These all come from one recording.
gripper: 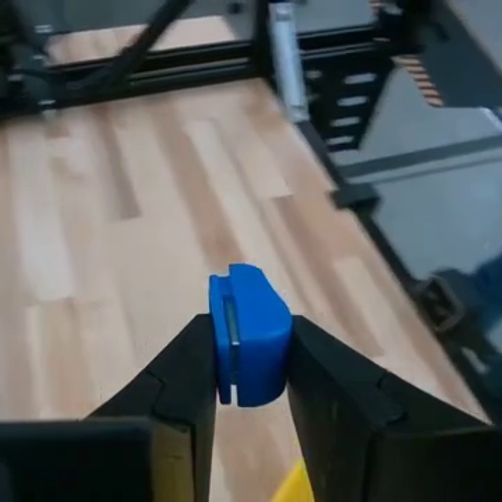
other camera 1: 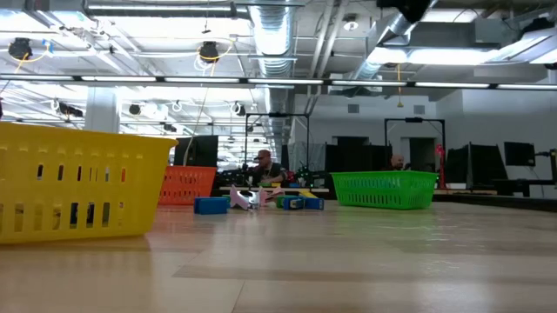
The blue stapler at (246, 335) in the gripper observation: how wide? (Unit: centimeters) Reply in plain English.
About 1.5 centimetres across.
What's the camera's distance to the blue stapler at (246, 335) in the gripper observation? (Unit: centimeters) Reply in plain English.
It's roughly 8.9 centimetres from the lens.
